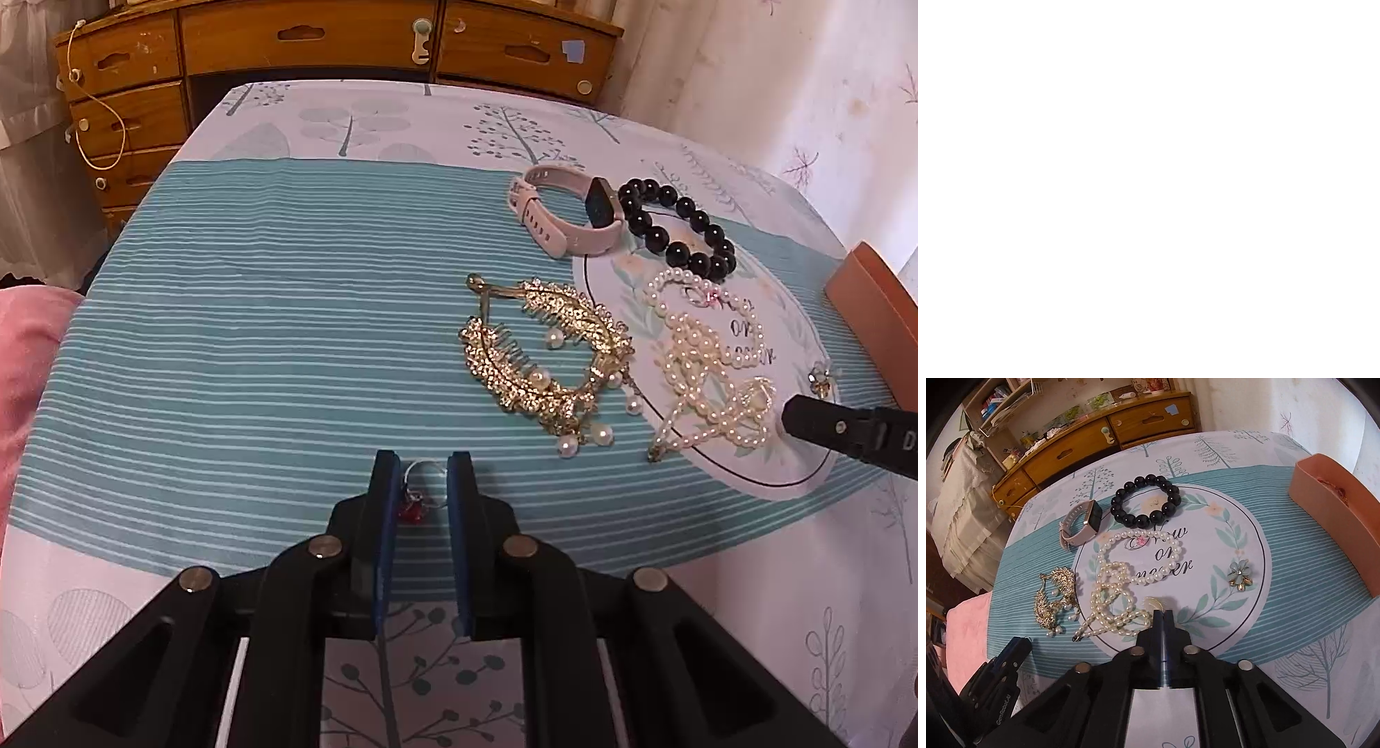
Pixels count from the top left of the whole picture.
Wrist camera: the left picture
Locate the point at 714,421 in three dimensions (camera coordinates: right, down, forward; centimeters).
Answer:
(12.1, 2.4, 17.6)

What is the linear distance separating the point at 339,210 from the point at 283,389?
0.358 ft

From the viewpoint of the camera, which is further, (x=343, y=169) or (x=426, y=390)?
(x=343, y=169)

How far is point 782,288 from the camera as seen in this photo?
27.0cm

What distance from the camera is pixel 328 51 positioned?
0.62m

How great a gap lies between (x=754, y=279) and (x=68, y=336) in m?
0.42

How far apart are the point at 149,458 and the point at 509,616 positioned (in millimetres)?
128

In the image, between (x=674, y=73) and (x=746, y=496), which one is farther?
(x=674, y=73)

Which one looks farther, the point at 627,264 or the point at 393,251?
the point at 627,264

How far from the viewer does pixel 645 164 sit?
0.33 meters

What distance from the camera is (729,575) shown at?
13.6 centimetres

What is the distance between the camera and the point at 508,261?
0.20 m

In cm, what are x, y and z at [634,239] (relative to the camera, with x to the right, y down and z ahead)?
(11.2, -8.3, 24.4)

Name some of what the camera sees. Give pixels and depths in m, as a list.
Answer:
- wooden dresser (325, 56): 0.625 m
- red stone (414, 508): 0.131 m

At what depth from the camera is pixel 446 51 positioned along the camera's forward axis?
64.2 cm

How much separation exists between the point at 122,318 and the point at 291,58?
0.77 m

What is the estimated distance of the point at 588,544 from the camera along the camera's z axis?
0.14 m

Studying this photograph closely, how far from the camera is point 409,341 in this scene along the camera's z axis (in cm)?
16.8
